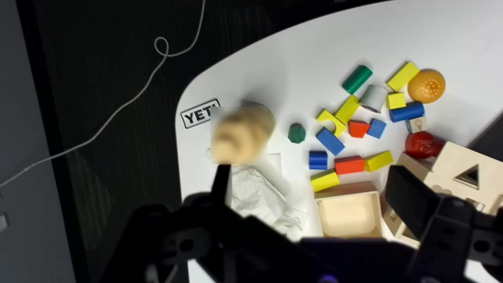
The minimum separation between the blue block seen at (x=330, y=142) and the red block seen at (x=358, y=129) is 0.026 m.
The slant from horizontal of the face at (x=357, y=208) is 1°.
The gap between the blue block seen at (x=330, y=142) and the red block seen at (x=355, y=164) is 0.015 m.
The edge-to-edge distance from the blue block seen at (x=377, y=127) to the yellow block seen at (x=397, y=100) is 0.031 m.
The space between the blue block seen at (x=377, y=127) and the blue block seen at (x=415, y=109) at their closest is 0.013 m.
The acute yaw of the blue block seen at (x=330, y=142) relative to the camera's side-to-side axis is 44°.
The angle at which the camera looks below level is 75°.
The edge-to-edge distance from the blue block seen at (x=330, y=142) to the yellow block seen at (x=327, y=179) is 0.034 m.
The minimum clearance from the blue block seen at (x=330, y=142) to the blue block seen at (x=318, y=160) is 0.011 m.
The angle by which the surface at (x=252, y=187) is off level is 19°.
